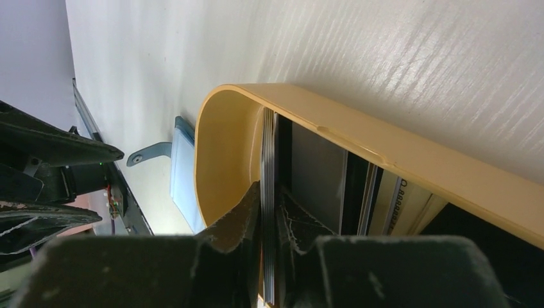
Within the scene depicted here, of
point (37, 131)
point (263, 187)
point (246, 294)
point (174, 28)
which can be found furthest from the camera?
point (174, 28)

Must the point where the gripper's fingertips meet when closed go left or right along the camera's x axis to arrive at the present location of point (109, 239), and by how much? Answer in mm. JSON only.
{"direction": "left", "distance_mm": 18}

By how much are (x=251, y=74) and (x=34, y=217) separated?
0.172 meters

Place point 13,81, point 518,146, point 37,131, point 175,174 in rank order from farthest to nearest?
point 13,81
point 175,174
point 37,131
point 518,146

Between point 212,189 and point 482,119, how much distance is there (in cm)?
14.2

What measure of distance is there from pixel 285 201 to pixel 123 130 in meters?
0.406

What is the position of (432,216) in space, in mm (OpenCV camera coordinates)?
(59, 22, 100)

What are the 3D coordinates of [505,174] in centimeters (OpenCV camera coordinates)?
(7.6, 0.6, 8.9)

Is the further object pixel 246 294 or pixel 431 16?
pixel 431 16

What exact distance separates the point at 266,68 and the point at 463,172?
0.121 m

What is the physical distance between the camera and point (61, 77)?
673mm

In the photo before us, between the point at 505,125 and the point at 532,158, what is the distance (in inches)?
0.50

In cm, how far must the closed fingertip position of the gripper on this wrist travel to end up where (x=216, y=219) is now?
4.6

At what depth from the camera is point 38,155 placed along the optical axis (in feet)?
0.727

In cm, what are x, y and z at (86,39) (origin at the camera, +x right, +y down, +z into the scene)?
(-33.0, -20.8, 49.4)

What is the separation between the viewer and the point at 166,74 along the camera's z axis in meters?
0.277

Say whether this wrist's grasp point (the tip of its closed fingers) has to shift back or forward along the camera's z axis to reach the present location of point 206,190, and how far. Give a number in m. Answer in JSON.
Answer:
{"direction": "forward", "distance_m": 0.027}

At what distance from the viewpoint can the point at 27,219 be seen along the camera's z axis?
18.4cm

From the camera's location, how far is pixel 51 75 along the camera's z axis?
2.156ft

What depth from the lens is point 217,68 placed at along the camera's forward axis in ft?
0.682

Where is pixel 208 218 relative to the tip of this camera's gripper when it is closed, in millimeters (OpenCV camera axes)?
(-37, 22, 22)

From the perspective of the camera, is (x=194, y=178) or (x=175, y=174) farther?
(x=175, y=174)

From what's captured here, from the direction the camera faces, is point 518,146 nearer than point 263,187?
Yes

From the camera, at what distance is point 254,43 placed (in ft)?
0.567

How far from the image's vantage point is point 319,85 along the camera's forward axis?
0.143m

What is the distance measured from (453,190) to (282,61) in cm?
11.7

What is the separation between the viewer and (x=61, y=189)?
0.482 meters
